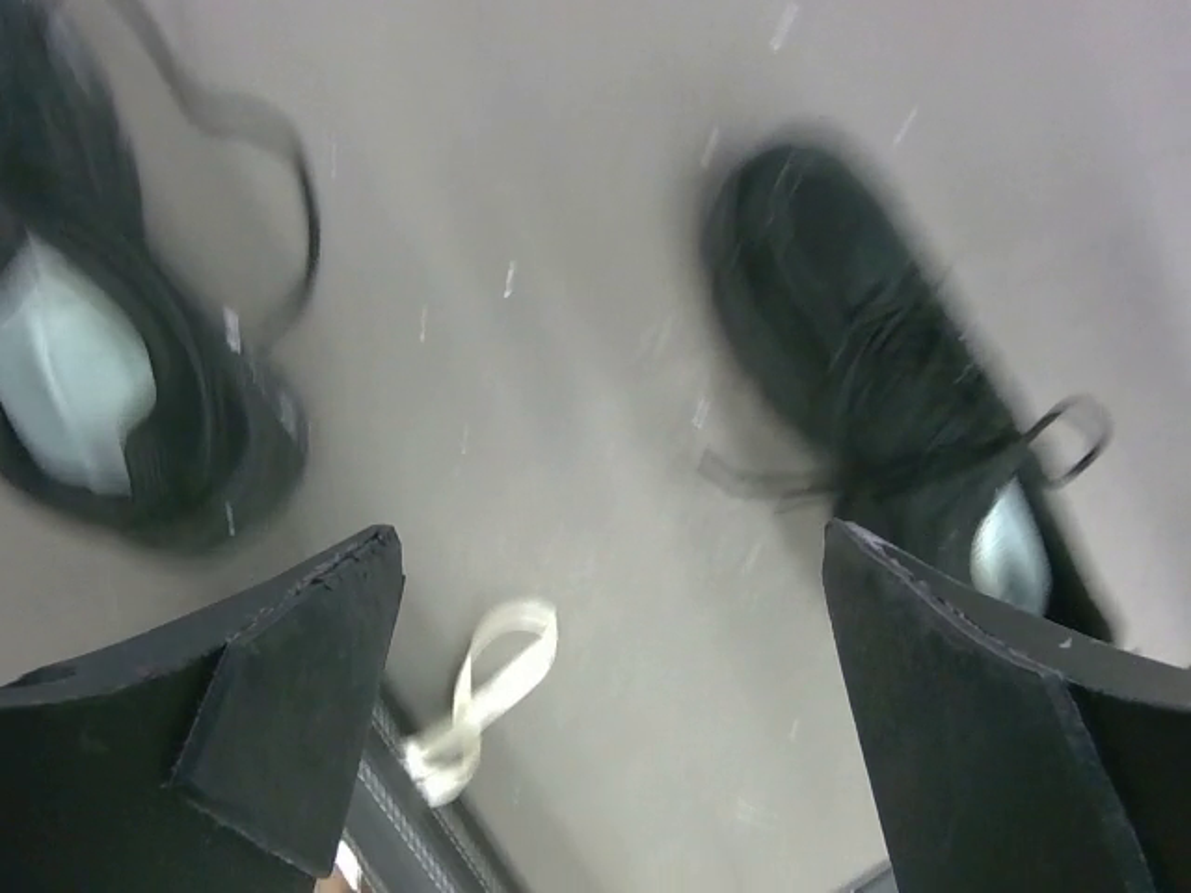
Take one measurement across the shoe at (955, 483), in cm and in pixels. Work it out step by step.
Actual size: about 25.9 cm
Edge pixels: (704, 236), (1110, 636)
Size in pixels = sqrt((1110 - 704)^2 + (636 - 236)^2) = 570 px
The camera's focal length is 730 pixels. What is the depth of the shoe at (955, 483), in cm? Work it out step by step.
Depth = focal length * actual size / size in pixels = 730 * 25.9 / 570 = 33.2 cm
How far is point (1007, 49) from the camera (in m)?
0.39
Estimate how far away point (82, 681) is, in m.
0.07
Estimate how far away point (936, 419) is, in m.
0.29
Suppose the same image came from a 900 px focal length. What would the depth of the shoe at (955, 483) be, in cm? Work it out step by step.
Depth = focal length * actual size / size in pixels = 900 * 25.9 / 570 = 40.9 cm
